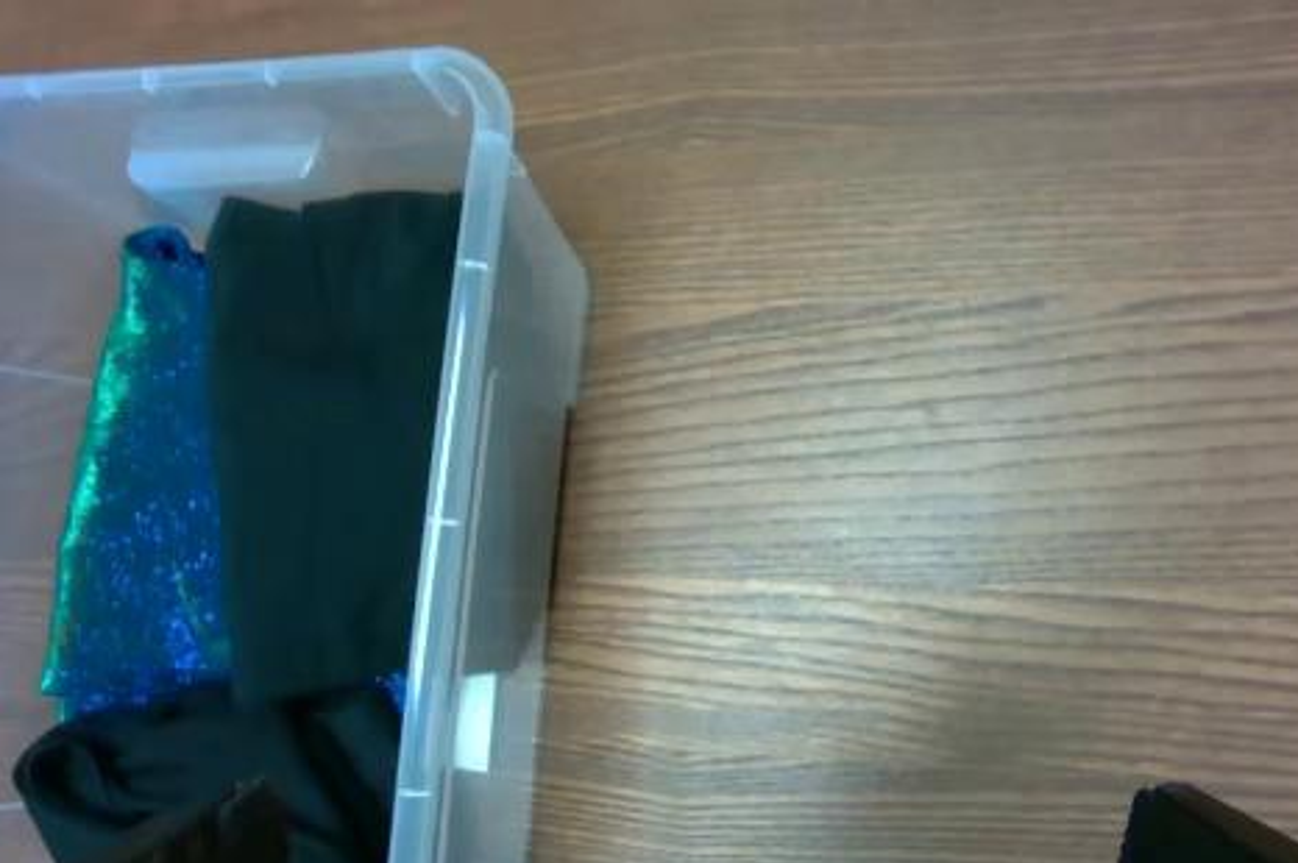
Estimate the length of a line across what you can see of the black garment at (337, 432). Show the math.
True size ≈ 19.5 cm
Edge pixels: (332, 203), (343, 684)
Size in the image = sqrt((343 - 332)^2 + (684 - 203)^2) = 481 px
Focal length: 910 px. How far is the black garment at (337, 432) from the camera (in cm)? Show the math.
Depth = focal length * true size / size in the image = 910 * 19.5 / 481 = 36.9 cm
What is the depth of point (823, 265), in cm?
40.1
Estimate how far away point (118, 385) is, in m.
0.418
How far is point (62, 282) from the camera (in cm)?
47.8
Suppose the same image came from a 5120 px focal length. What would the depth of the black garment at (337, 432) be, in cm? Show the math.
Depth = focal length * true size / size in the image = 5120 * 19.5 / 481 = 207.6 cm
